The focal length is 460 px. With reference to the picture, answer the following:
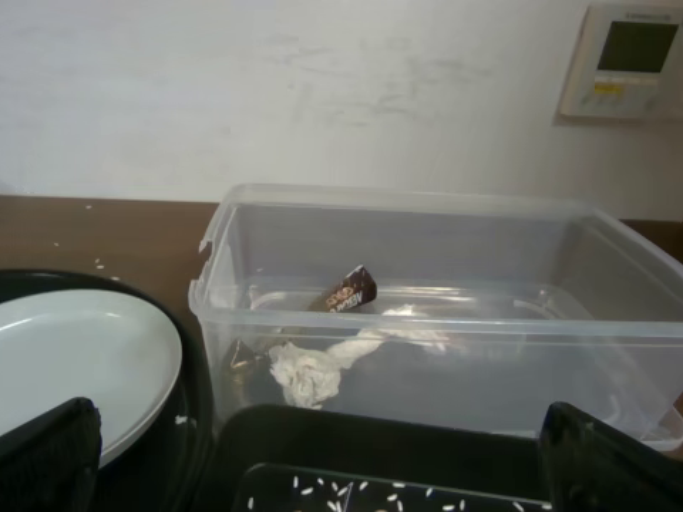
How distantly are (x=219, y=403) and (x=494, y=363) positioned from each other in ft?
0.55

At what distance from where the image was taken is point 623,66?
1.825 ft

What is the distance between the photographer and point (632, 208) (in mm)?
673

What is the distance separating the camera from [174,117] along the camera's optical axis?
1.827 ft

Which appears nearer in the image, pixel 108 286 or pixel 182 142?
pixel 108 286

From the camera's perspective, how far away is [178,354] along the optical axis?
32.5 centimetres

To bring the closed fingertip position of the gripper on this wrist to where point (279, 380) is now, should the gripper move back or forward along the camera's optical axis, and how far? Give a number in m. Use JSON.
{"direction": "forward", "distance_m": 0.172}

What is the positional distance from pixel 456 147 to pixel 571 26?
0.591ft

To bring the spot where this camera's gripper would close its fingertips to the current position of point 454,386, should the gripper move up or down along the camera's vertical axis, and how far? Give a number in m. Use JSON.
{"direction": "down", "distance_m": 0.043}

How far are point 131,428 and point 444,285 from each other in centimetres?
30.6

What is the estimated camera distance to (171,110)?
0.55 m

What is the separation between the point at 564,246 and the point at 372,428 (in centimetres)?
27.7

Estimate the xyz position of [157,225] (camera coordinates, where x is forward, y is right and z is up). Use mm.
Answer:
(550, -224, 37)

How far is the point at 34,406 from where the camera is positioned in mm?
295

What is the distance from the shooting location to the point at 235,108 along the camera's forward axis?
55.8 centimetres

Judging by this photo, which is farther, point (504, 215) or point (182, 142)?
point (182, 142)

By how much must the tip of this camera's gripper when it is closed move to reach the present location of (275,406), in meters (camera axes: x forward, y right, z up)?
(0.168, -0.033, -0.051)

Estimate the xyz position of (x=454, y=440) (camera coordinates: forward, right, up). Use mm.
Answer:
(267, 64, -105)

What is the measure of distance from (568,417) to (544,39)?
1.858ft

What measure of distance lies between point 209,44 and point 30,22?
0.20 meters

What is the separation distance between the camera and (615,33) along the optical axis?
535mm

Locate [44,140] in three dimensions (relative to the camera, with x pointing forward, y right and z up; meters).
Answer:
(0.558, -0.374, 0.146)

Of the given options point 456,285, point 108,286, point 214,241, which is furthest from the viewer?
point 456,285

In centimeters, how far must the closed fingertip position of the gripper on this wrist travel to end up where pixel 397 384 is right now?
18.8

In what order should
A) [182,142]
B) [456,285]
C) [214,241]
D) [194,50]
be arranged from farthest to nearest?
[182,142]
[194,50]
[456,285]
[214,241]

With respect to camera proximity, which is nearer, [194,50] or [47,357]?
[47,357]

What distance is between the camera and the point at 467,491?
0.28 m
